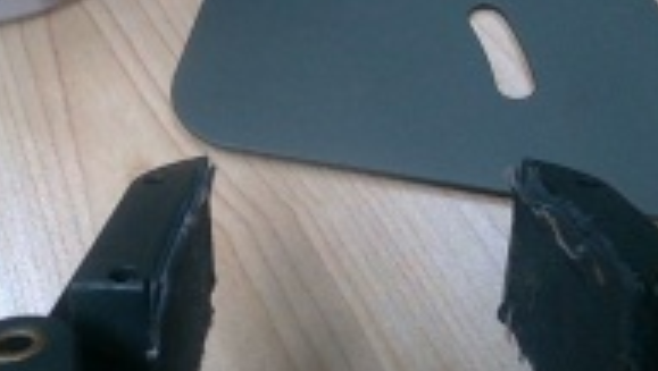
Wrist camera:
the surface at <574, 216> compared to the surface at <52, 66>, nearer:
surface at <574, 216>
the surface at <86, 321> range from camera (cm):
7.0
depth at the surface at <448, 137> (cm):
14.9
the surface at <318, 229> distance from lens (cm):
14.2
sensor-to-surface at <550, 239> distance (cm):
8.8
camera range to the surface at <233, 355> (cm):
13.0
